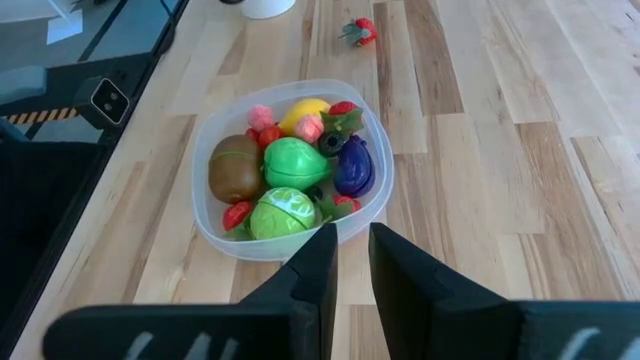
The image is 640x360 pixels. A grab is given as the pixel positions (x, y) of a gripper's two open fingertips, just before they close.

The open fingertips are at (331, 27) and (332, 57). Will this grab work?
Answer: No

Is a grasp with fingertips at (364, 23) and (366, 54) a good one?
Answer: Yes

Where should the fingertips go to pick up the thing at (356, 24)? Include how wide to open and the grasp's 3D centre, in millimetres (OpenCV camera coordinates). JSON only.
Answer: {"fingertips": [[338, 40], [382, 36]], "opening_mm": 57, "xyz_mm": [43, -187, 423]}

